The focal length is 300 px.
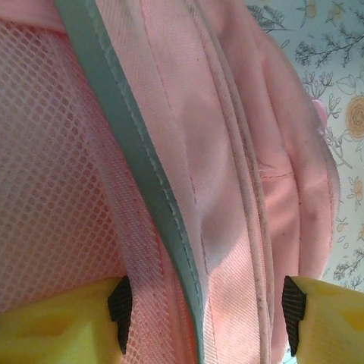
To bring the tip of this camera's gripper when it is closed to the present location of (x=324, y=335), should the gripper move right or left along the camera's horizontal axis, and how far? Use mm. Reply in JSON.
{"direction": "right", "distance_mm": 23}

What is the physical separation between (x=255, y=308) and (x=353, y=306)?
0.200ft

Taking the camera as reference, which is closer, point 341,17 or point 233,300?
point 233,300

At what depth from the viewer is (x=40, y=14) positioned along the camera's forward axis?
0.246 feet

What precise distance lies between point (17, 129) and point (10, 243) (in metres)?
0.029

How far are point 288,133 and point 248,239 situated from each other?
0.187 feet

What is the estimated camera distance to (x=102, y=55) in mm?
74

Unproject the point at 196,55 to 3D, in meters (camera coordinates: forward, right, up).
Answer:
(0.103, 0.005, 0.044)

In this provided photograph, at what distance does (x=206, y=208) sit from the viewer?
10.3 cm

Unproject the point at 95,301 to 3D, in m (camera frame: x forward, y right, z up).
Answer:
(0.076, -0.022, -0.030)

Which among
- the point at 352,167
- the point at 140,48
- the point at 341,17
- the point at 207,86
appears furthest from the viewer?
the point at 352,167

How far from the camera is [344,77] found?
0.243 metres

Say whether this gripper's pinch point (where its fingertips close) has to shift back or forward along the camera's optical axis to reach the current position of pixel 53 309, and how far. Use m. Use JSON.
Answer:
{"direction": "back", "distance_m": 0.020}

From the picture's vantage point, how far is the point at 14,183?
3.08 inches

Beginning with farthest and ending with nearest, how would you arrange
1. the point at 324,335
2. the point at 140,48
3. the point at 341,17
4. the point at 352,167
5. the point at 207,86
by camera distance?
1. the point at 352,167
2. the point at 341,17
3. the point at 207,86
4. the point at 140,48
5. the point at 324,335

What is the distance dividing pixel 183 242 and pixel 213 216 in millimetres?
24

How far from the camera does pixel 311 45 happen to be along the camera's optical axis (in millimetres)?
223

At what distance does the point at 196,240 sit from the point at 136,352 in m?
0.039

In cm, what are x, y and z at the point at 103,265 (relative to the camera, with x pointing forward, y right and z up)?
(9.0, -2.3, -2.5)

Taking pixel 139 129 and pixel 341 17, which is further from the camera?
pixel 341 17

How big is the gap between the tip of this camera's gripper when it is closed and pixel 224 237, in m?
0.023

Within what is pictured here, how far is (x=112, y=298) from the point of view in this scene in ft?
0.260

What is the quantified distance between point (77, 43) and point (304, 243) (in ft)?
0.455

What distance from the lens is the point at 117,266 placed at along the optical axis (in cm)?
9.1

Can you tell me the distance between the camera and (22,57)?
0.077m

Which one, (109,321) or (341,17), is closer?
(109,321)

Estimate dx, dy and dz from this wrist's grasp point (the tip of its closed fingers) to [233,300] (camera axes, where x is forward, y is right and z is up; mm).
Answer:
(23, 13, -13)
